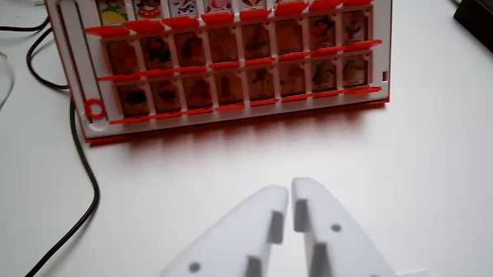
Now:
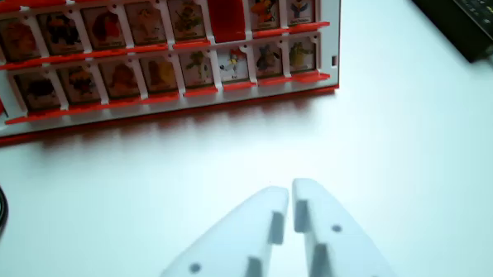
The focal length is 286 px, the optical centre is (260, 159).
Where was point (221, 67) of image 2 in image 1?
[281, 81]
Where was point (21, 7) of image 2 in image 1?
[130, 32]
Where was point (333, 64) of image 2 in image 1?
[384, 79]
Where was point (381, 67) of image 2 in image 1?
[431, 83]
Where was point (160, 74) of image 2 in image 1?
[229, 88]
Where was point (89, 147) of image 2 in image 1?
[168, 149]
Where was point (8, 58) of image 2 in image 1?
[114, 72]
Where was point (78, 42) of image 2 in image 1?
[169, 60]
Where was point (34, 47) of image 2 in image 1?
[135, 64]
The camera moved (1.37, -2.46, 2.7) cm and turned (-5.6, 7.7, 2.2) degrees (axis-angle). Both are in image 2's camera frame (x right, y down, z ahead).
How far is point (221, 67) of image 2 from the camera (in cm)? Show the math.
In image 1: (281, 81)
Lens distortion: small
Corrected for the turn = (281, 81) rotated by (5.6, -7.7, -2.2) degrees = (239, 50)
Shift in x = 239 - 221 = 18 px
Pixels from centre = 239 - 260 = -21 px
Depth = (focal length * move right - pixels from centre * move ahead) / shift = (286 * 1.37 - (-21) * 2.7) / 18 = (391.82 - (-56.7)) / 18 = 448.52 / 18 = 24.9 cm
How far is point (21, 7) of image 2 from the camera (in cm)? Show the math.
In image 1: (130, 32)
Lens distortion: small
Corrected for the turn = (130, 32) rotated by (5.6, -7.7, -2.2) degrees = (66, -8)
Shift in x = 66 - 21 = 45 px
Pixels from centre = 66 - 260 = -194 px
Depth = (focal length * move right - pixels from centre * move ahead) / shift = (286 * 1.37 - (-194) * 2.7) / 45 = (391.82 - (-523.8)) / 45 = 915.62 / 45 = 20.3 cm
